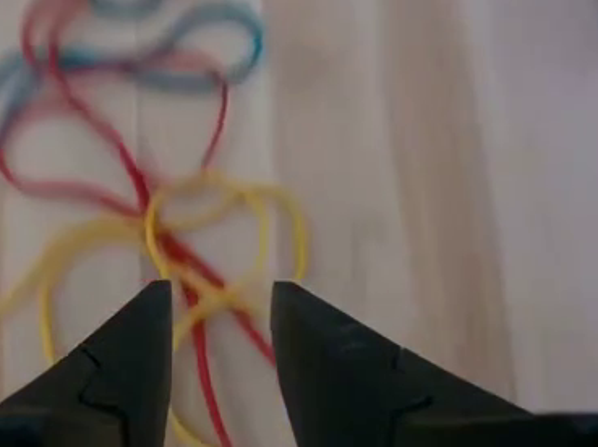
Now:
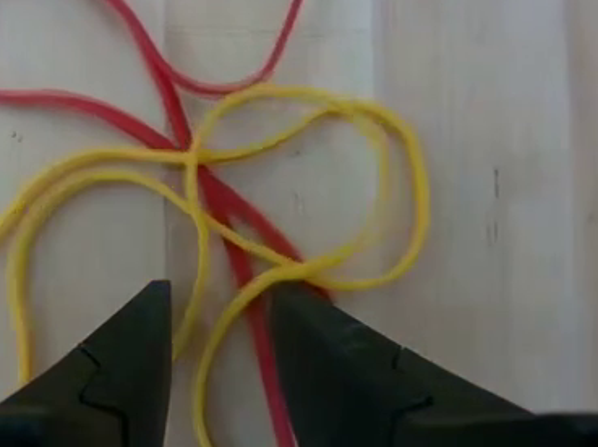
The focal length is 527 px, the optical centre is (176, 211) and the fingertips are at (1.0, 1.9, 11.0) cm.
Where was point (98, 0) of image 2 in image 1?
[94, 127]
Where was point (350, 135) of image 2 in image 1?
[255, 209]
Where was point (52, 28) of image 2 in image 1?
[66, 144]
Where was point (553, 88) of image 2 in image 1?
[384, 180]
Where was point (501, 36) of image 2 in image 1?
[350, 147]
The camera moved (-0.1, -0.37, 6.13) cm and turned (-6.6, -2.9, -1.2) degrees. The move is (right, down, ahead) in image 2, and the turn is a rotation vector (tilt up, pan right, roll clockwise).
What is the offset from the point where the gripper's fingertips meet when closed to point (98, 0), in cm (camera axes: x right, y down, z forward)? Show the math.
Same point in image 1: (94, 127)
Lens distortion: small
Without the rotation = (94, 127) rotated by (6.6, 2.9, 1.2) degrees = (122, 63)
Parallax in y = 63 - 0 = 63 px
Pixels from centre = 63 - 211 = -148 px
Depth = (focal length · move down - pixels from centre · move ahead) / parallax = (527 · (-0.37) - (-148) · 6.13) / 63 = (-194.99 - (-907.24)) / 63 = 712.25 / 63 = 11.3 cm
Right of the camera = (x - centre x) · depth / focal length = (98 - 176) · 11.3 / 527 = -1.7 cm
Down from the camera = (y - centre y) · depth / focal length = (0 - 211) · 11.3 / 527 = -4.5 cm
From the fingertips = (right, down, depth) - fingertips = (-1.7, -4.5, 11.3) - (1.0, 1.9, 11.0) = (-2.7, -6.4, 0.3) cm
Between the fingers? no
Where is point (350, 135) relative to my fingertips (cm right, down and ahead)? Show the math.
Same point in image 1: (255, 209)
Lens distortion: small
Without the rotation = (255, 209) rotated by (6.6, 2.9, 1.2) degrees = (284, 150)
Parallax in x = 284 - 350 = -66 px
Pixels from centre = 284 - 176 = 108 px
Depth = (focal length · move right - pixels from centre · move ahead) / parallax = (527 · (-0.1) - 108 · 6.13) / (-66) = (-52.7 - 662.04) / (-66) = -714.74 / (-66) = 10.8 cm
Right of the camera = (x - centre x) · depth / focal length = (350 - 176) · 10.8 / 527 = 3.6 cm
Down from the camera = (y - centre y) · depth / focal length = (135 - 211) · 10.8 / 527 = -1.6 cm
From the fingertips = (right, down, depth) - fingertips = (3.6, -1.6, 10.8) - (1.0, 1.9, 11.0) = (2.6, -3.5, -0.2) cm
Between the fingers? no
